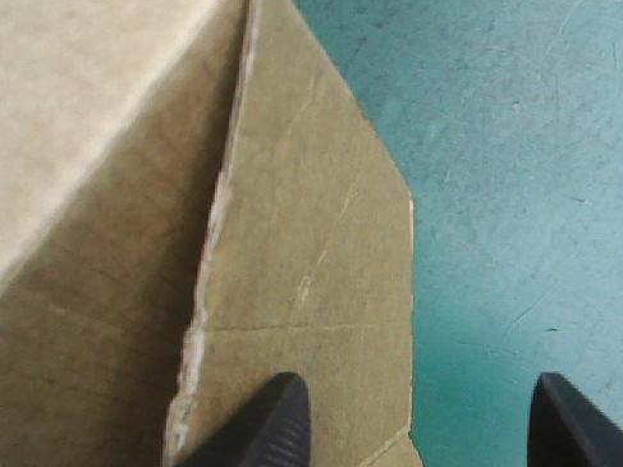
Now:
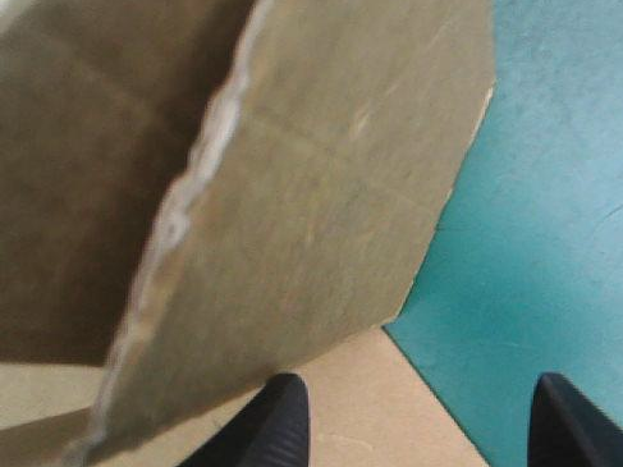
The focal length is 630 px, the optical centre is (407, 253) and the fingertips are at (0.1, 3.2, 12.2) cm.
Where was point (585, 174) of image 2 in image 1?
[493, 284]
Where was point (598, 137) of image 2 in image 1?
[501, 252]
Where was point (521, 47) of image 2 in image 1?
[430, 180]
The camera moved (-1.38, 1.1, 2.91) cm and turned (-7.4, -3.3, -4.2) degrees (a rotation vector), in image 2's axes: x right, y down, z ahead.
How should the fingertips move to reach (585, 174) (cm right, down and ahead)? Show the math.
In image 1: (493, 284)
Lens distortion: small
With the camera's turn undone = (493, 284) rotated by (7.4, 3.3, 4.2) degrees = (531, 210)
Disparity in x = 531 - 585 = -54 px
Pixels from centre = 531 - 407 = 124 px
Depth = (focal length * move right - pixels from centre * move ahead) / disparity = (630 * (-1.38) - 124 * 2.91) / (-54) = (-869.4 - 360.84) / (-54) = -1230.24 / (-54) = 22.8 cm
Right of the camera = (x - centre x) * depth / focal length = (585 - 407) * 22.8 / 630 = 6.4 cm
Down from the camera = (y - centre y) * depth / focal length = (174 - 253) * 22.8 / 630 = -2.9 cm
Offset = (right, down, depth) - fingertips = (6.4, -2.9, 22.8) - (0.1, 3.2, 12.2) = (6.3, -6.1, 10.6) cm
Is that point where the fingertips would close? no
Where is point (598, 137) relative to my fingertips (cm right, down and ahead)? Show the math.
In image 1: (501, 252)
Lens distortion: small
With the camera's turn undone = (501, 252) rotated by (7.4, 3.3, 4.2) degrees = (542, 178)
Disparity in x = 542 - 598 = -56 px
Pixels from centre = 542 - 407 = 135 px
Depth = (focal length * move right - pixels from centre * move ahead) / disparity = (630 * (-1.38) - 135 * 2.91) / (-56) = (-869.4 - 392.85) / (-56) = -1262.25 / (-56) = 22.5 cm
Right of the camera = (x - centre x) * depth / focal length = (598 - 407) * 22.5 / 630 = 6.8 cm
Down from the camera = (y - centre y) * depth / focal length = (137 - 253) * 22.5 / 630 = -4.1 cm
Offset = (right, down, depth) - fingertips = (6.8, -4.1, 22.5) - (0.1, 3.2, 12.2) = (6.7, -7.3, 10.3) cm
Is that point where the fingertips would close? no
